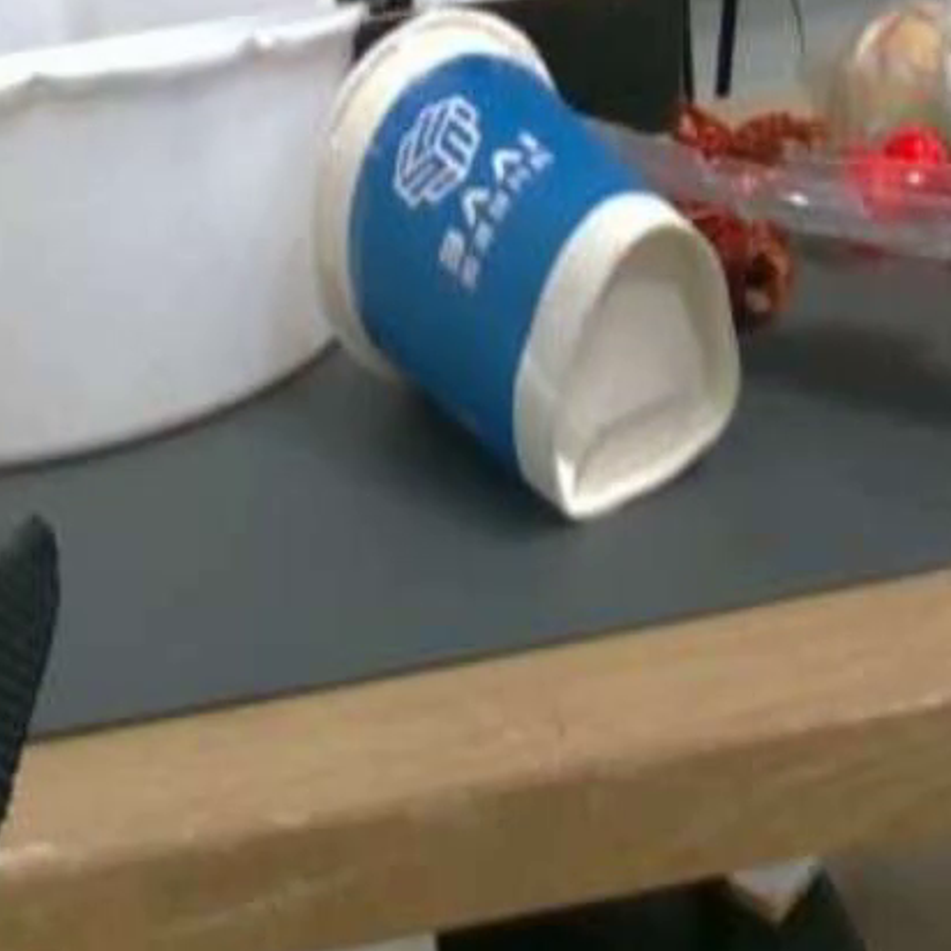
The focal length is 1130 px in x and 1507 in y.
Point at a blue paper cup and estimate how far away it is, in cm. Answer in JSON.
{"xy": [508, 273], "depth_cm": 26.3}
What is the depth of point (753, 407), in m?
0.305
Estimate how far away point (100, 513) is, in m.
0.310
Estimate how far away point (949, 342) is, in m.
0.325
